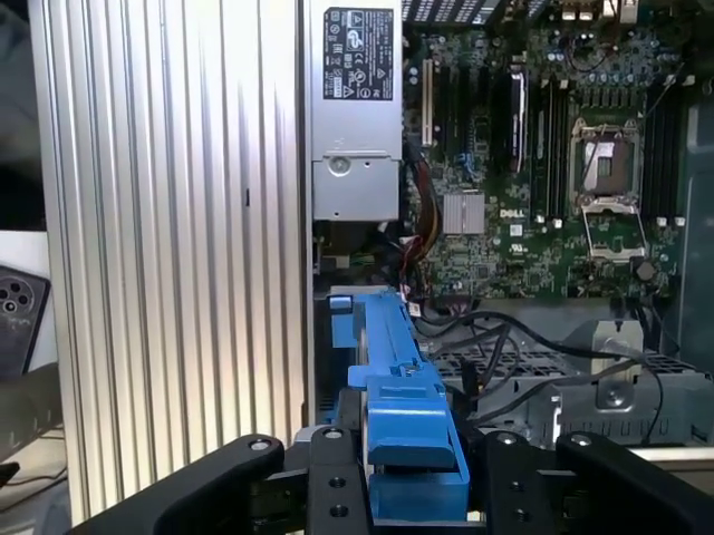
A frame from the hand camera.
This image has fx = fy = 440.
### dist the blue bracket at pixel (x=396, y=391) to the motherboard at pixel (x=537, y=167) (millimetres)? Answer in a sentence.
I'd say 423 mm.

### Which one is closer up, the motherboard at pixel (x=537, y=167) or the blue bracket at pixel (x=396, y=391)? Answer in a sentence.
I'd say the blue bracket.

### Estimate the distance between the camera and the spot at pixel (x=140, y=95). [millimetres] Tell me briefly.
482 mm from the camera.

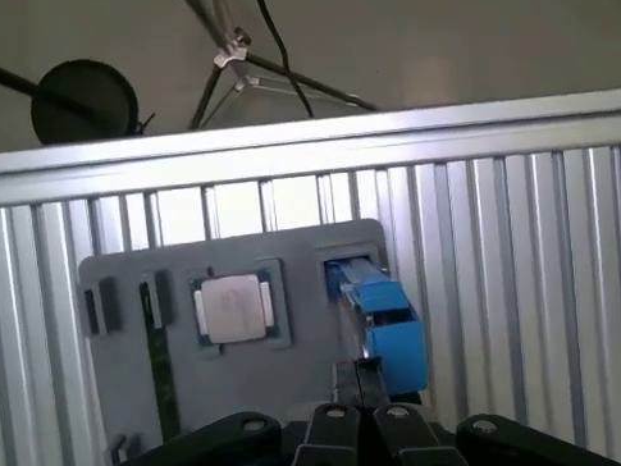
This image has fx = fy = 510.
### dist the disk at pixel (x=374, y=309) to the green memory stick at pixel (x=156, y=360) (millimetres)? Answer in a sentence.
I'd say 183 mm.

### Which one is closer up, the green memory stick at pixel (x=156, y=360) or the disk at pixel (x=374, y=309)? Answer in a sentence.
I'd say the disk.

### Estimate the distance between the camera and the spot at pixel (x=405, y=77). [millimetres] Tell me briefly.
1152 mm from the camera.

